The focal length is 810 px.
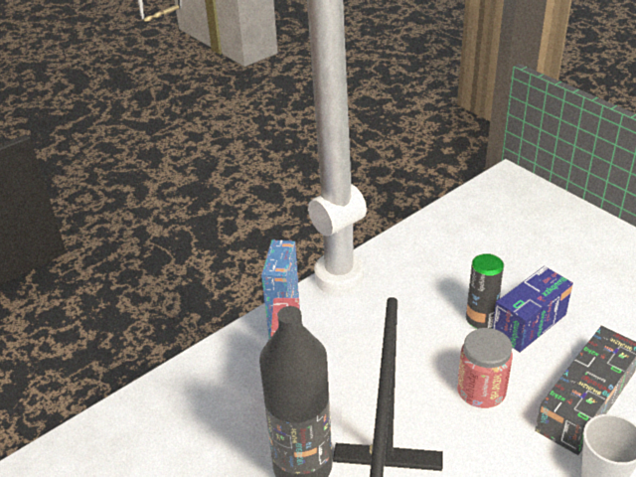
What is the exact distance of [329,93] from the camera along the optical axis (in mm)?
1232

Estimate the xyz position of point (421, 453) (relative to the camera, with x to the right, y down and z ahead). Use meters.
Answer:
(0.152, 0.315, 1.188)

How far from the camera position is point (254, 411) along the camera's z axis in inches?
50.24

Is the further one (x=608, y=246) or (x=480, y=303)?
(x=608, y=246)

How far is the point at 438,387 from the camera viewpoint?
129.8 cm

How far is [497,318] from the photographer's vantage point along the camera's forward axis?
4.425 ft

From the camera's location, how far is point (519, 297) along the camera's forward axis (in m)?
1.335

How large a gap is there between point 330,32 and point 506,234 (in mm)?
614

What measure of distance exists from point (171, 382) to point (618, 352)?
712 millimetres

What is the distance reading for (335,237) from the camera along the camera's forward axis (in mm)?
1403

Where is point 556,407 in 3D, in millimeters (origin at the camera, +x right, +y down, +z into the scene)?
(346, 246, 1174)

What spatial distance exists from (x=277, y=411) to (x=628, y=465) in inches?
18.46

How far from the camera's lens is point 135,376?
2502 mm

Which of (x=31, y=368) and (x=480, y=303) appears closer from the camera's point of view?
(x=480, y=303)

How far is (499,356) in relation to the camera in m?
1.199

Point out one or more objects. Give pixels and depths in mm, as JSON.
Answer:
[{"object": "bottle", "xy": [296, 398], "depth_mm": 1034}, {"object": "can", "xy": [484, 289], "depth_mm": 1327}, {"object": "box", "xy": [588, 388], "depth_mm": 1199}]

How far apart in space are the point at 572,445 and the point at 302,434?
40.9cm

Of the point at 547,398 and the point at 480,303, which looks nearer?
the point at 547,398
